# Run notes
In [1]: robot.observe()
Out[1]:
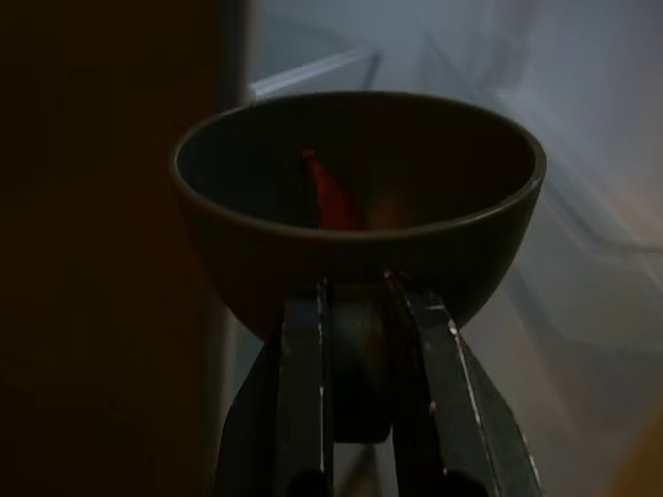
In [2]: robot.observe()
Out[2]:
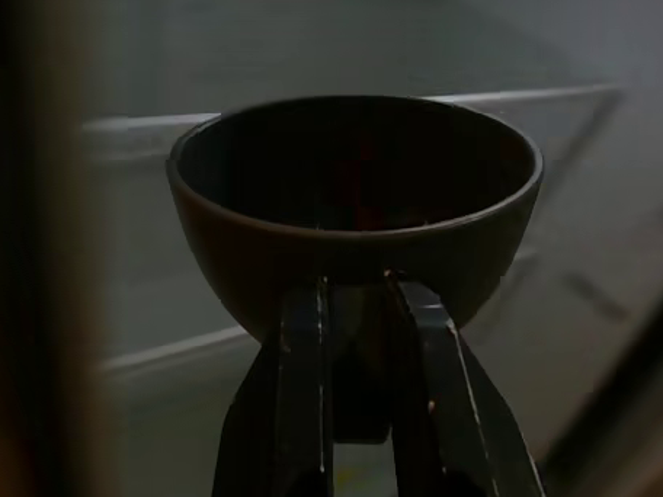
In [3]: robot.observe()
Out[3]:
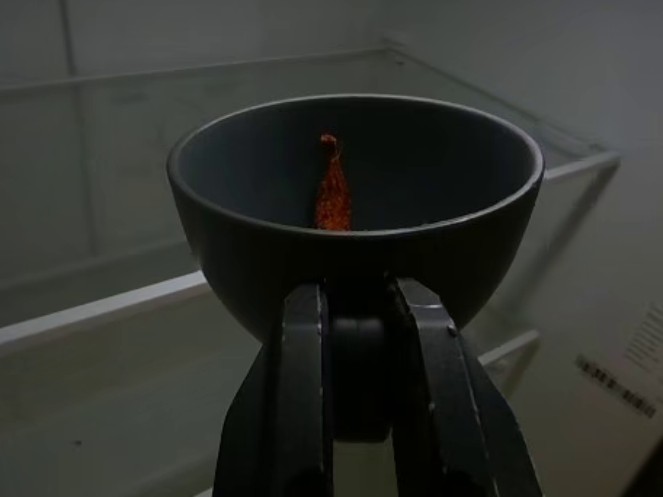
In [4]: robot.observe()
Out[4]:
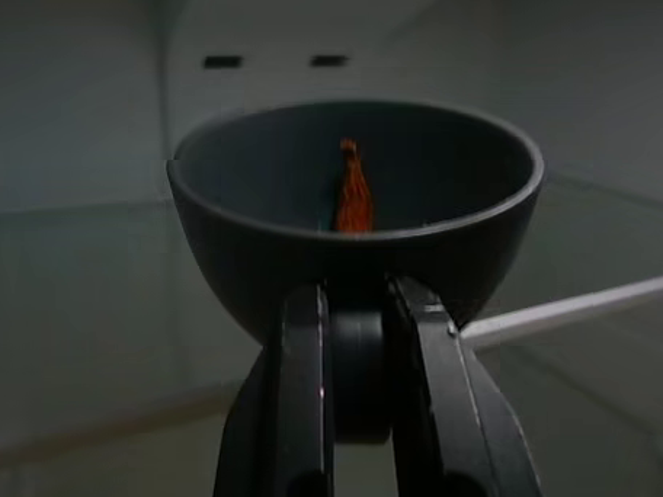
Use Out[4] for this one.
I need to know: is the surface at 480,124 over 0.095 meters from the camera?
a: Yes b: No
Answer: a
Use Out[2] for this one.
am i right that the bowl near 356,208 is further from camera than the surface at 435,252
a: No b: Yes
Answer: b
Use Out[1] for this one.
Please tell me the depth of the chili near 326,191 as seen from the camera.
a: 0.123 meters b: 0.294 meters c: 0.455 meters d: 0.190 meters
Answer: d
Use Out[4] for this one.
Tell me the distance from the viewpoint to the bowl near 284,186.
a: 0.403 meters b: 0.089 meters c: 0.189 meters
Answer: c
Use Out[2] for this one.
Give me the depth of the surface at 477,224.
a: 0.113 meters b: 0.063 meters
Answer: a
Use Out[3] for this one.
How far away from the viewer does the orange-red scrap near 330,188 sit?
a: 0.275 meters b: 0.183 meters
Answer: b
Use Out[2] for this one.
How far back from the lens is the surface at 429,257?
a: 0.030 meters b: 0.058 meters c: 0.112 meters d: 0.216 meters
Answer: c
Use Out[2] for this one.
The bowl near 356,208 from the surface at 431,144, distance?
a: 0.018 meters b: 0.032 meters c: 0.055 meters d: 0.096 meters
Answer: b
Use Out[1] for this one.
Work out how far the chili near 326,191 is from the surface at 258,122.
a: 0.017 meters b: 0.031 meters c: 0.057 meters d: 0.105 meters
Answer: b
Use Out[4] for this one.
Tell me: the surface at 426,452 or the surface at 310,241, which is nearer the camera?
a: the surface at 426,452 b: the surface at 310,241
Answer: a
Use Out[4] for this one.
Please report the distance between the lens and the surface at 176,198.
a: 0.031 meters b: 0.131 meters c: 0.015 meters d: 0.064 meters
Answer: b
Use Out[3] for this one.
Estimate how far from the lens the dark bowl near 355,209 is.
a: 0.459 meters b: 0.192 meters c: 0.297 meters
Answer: b
